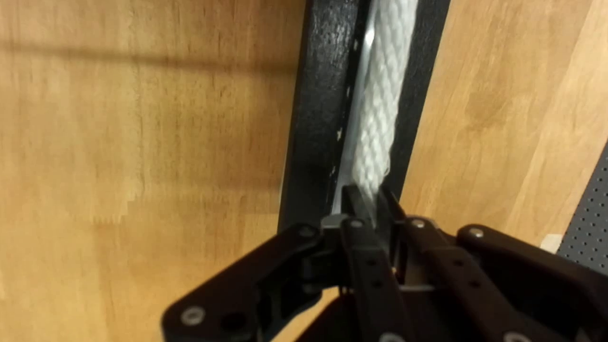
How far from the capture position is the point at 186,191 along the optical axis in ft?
0.763

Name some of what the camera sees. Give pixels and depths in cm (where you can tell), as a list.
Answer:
- rope [384, 86]
- black rail [315, 118]: 17.4 cm

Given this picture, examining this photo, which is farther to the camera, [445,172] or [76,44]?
[445,172]

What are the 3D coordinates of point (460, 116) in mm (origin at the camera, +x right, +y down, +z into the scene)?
(114, -42, 257)

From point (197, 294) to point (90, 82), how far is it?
162mm

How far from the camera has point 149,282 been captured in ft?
0.827

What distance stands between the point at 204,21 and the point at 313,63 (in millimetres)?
77

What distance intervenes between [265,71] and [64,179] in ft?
0.455

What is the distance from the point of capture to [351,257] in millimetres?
100

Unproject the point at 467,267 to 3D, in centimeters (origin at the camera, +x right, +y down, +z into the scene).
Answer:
(4.4, 2.6, 9.6)

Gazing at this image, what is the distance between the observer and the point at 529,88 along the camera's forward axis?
0.859ft

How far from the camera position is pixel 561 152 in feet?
0.956

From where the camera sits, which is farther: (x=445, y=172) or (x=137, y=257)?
(x=445, y=172)

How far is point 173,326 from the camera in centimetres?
7.9

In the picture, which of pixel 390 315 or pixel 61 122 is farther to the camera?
pixel 61 122

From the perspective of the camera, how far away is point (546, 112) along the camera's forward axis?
0.273 metres

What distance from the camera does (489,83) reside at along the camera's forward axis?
0.829ft

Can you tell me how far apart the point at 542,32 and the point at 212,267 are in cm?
29.1
